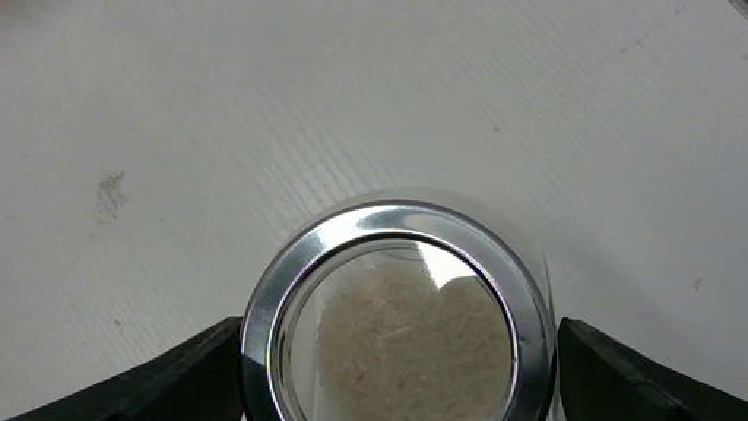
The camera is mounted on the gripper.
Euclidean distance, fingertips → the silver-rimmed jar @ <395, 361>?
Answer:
About 7.7 centimetres from the silver-rimmed jar @ <395, 361>.
